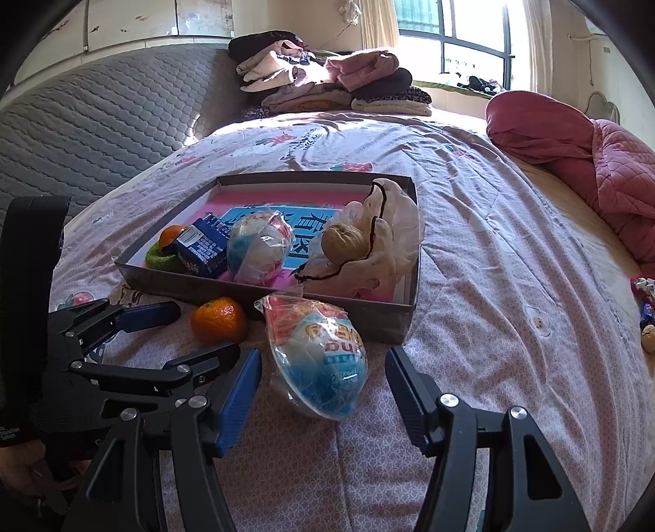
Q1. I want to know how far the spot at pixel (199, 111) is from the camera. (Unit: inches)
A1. 33.3in

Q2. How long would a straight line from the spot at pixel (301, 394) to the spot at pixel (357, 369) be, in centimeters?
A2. 2.8cm

